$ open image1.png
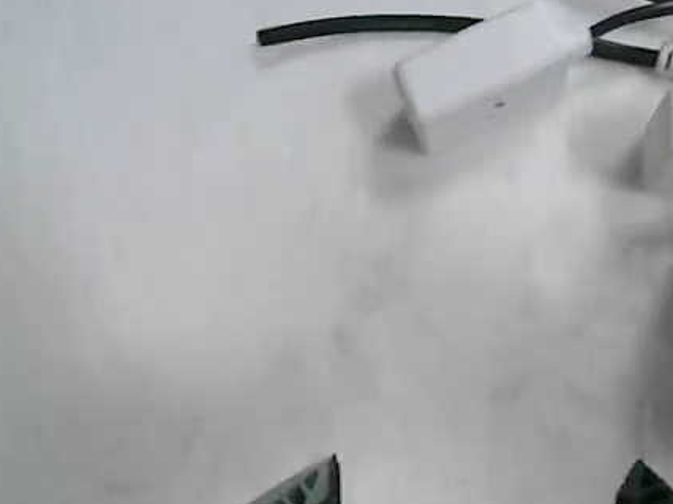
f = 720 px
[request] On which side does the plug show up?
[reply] right
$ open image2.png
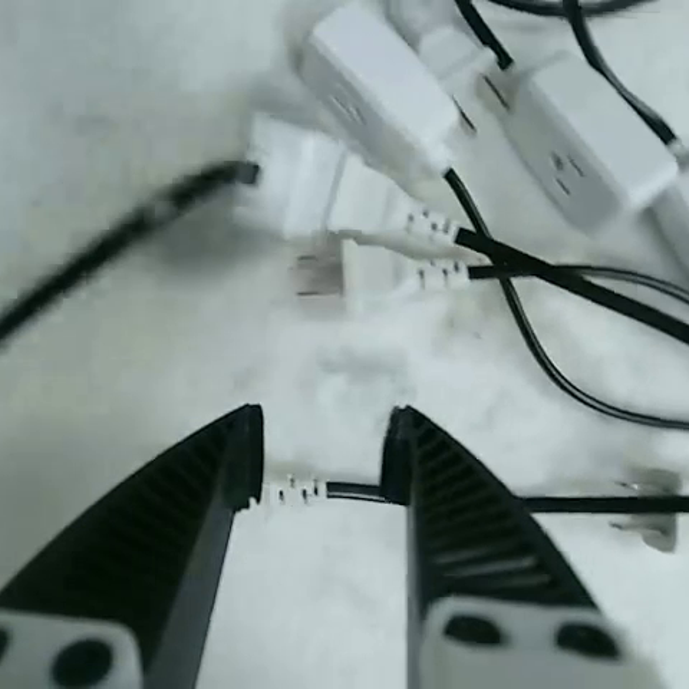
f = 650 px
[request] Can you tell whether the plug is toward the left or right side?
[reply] right
